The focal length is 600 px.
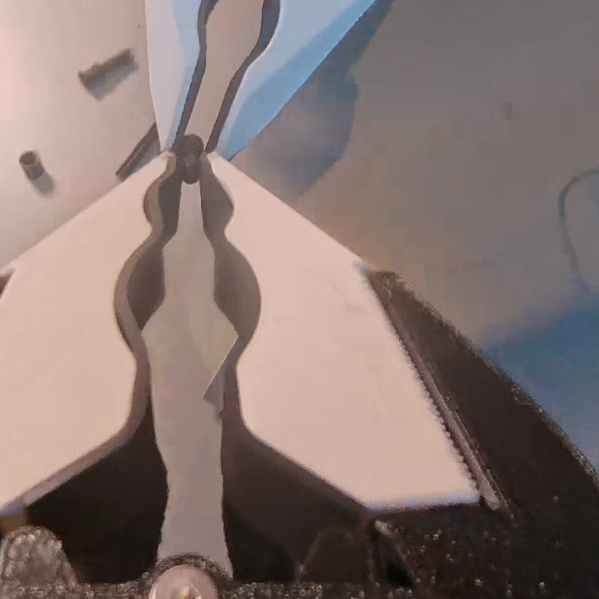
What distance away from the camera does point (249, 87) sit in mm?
146

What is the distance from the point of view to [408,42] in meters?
0.250

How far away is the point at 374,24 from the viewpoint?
0.252 meters

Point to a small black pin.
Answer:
(190, 155)

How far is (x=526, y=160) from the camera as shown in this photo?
23.5 centimetres

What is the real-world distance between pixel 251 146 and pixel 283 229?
4.90 inches

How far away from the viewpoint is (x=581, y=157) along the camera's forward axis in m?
0.239

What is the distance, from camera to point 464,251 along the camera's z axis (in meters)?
0.218

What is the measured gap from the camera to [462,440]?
7.8 cm

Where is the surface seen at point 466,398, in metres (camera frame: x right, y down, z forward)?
(0.020, 0.011, 0.083)

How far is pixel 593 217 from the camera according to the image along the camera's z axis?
23.0 centimetres

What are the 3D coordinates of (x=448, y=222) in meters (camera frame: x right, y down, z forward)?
(0.050, -0.030, 0.221)
